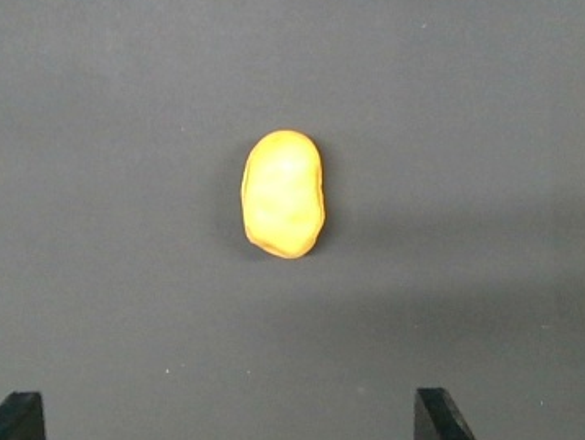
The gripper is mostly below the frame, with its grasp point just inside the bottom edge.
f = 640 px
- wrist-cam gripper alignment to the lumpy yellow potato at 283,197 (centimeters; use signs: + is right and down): 1.8, -3.4
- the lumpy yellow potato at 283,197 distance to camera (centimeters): 44.3
